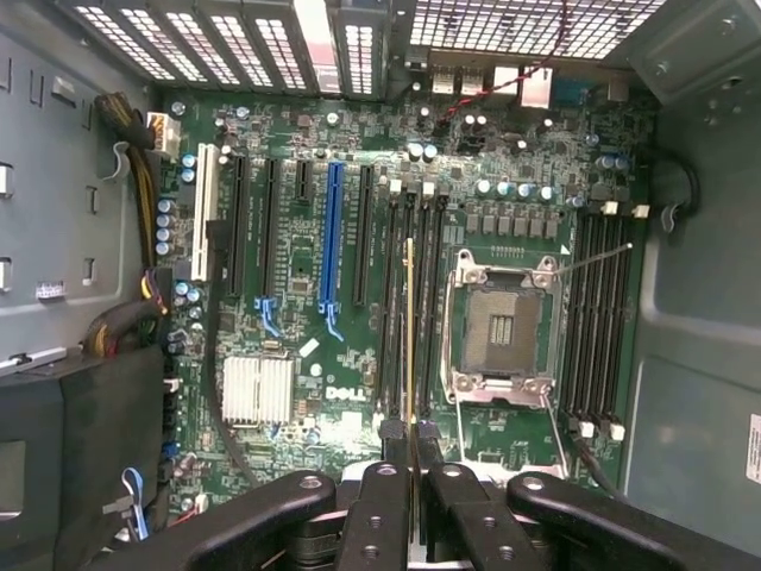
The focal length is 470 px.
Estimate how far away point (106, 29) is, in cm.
22.6
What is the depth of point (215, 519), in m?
0.09
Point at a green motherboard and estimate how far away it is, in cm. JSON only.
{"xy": [299, 345], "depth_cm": 31.3}
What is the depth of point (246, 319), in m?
0.31
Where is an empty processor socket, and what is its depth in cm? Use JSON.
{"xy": [500, 327], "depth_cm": 31.2}
